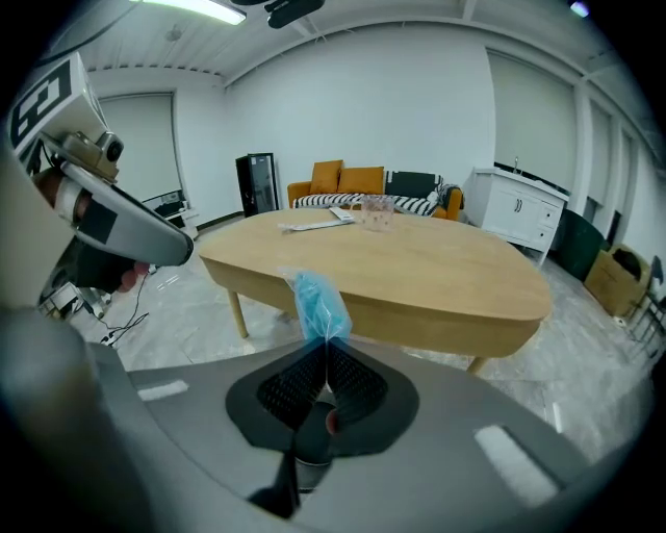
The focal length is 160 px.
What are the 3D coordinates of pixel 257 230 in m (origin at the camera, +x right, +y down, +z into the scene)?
(-0.232, -0.104, 0.476)

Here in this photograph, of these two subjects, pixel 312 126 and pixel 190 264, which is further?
pixel 312 126

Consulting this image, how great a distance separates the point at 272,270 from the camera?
26.5 centimetres

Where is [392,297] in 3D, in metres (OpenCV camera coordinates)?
(0.081, 0.045, 0.196)

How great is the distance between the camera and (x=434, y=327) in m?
0.20

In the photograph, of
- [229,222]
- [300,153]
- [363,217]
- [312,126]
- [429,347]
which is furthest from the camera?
[229,222]

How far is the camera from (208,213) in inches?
95.47

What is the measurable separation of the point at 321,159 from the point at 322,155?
0.06 m

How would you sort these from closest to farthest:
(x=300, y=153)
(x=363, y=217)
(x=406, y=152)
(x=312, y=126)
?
1. (x=363, y=217)
2. (x=406, y=152)
3. (x=312, y=126)
4. (x=300, y=153)

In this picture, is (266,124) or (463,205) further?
(266,124)

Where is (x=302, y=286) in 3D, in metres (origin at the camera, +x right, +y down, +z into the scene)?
(-0.024, 0.021, 0.135)

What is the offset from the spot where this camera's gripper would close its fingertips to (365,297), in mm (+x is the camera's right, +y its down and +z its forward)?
(54, -8, 96)

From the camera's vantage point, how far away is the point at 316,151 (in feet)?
6.27

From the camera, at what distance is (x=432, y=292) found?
0.645 ft

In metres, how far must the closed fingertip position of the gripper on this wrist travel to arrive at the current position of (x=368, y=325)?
0.17

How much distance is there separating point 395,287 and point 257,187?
103.69 inches

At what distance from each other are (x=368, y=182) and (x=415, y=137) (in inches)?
30.52

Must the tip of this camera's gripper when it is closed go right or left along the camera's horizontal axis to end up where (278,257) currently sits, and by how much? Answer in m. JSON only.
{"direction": "left", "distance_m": 0.096}

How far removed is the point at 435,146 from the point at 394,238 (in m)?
1.87

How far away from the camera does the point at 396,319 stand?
21.7 cm

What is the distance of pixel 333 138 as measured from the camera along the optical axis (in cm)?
174.8

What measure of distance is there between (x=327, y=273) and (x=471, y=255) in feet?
1.04

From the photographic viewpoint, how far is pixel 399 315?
20.8 centimetres

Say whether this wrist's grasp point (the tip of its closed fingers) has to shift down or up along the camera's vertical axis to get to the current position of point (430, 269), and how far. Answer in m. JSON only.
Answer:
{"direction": "up", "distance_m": 0.043}

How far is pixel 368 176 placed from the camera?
1644mm

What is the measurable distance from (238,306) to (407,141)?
7.132ft

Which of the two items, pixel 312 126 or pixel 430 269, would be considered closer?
pixel 430 269
